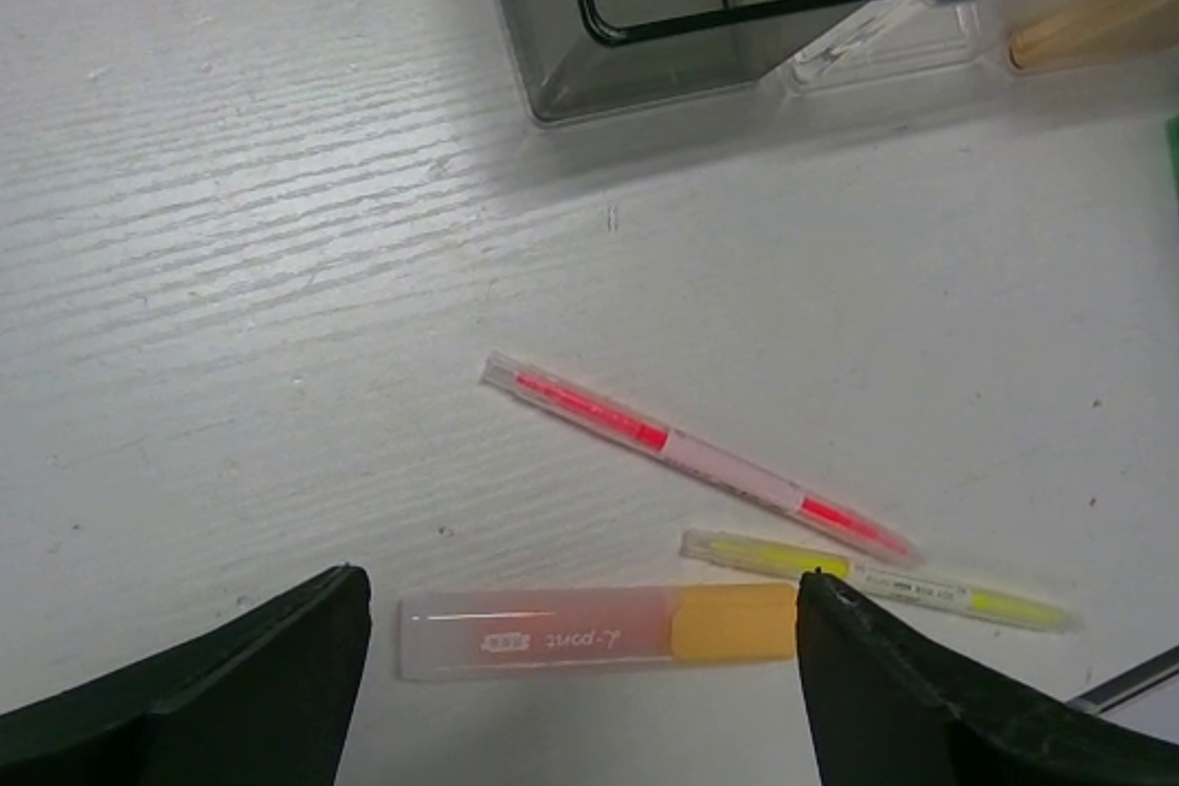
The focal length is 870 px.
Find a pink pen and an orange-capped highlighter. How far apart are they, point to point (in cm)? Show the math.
Pink pen: at (604, 418), depth ≈ 24.2 cm
Orange-capped highlighter: at (574, 629), depth ≈ 24.4 cm
Gap across the image ≈ 6.0 cm
Depth gap = 24.4 - 24.2 = 0.2 cm
Distance = √(gap across the image² + depth gap²) = √(6.0² + 0.2²) = 6.0 cm
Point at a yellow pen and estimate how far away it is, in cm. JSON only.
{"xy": [740, 552], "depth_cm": 26.0}
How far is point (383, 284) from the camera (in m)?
0.225
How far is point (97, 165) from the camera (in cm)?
20.3
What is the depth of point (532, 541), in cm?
24.4
